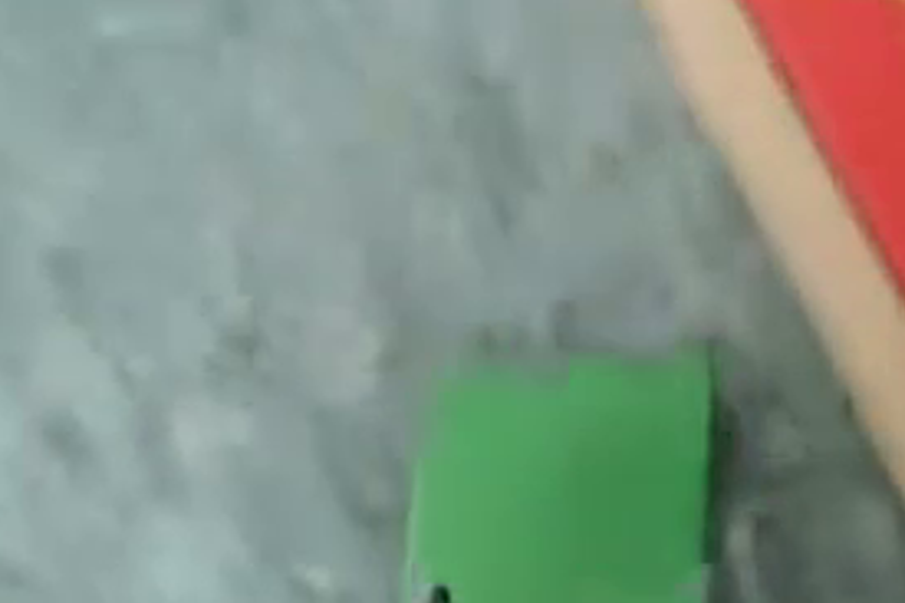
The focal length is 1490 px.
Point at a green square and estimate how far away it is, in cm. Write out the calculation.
Location: (567, 509)
Opposite edges: (411, 489), (720, 505)
Size in pixels = √((720 - 411)² + (505 - 489)²) = 309 px
Actual size ≈ 3.4 cm
Depth = focal length × actual size / size in pixels = 1490 × 3.4 / 309 = 16.4 cm
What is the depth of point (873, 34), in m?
0.175
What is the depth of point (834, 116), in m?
0.174
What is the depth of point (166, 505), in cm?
17.4
